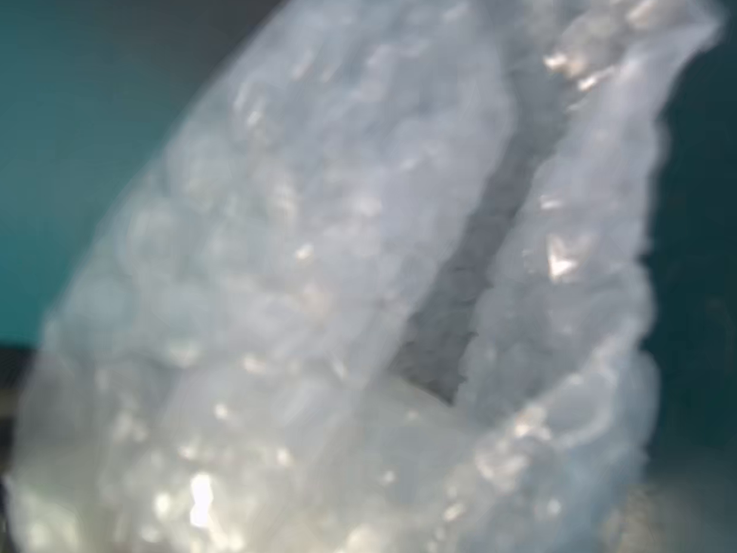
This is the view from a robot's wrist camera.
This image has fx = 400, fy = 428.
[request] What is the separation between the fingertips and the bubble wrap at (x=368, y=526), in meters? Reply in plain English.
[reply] The bubble wrap at (x=368, y=526) lies roughly 0.031 m from the fingertips.
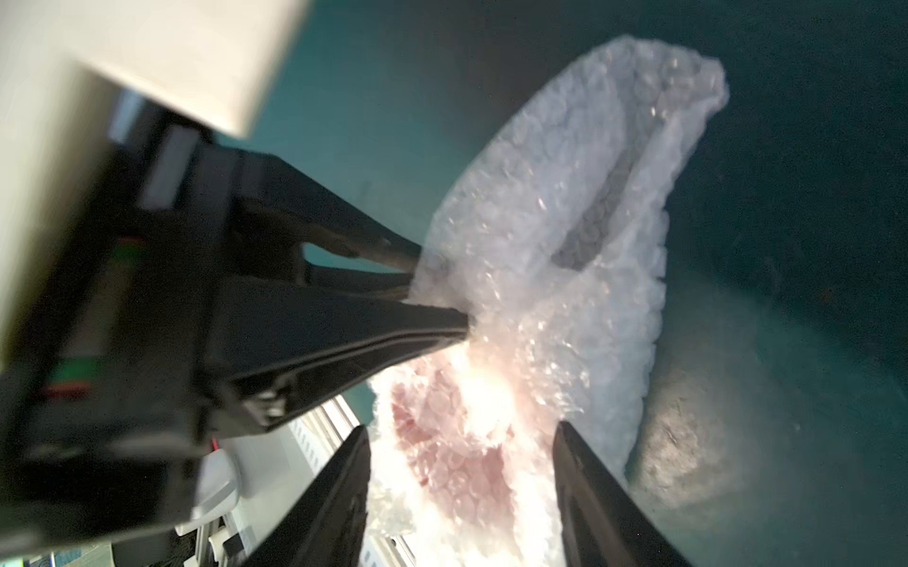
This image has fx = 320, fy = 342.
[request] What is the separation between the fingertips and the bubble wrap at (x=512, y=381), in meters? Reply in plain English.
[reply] The bubble wrap at (x=512, y=381) lies roughly 0.035 m from the fingertips.
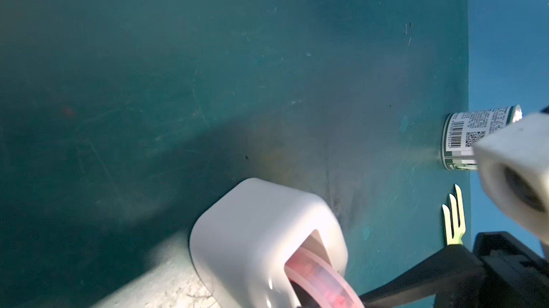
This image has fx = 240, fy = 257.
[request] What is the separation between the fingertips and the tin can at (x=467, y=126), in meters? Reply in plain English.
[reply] The tin can at (x=467, y=126) lies roughly 0.346 m from the fingertips.
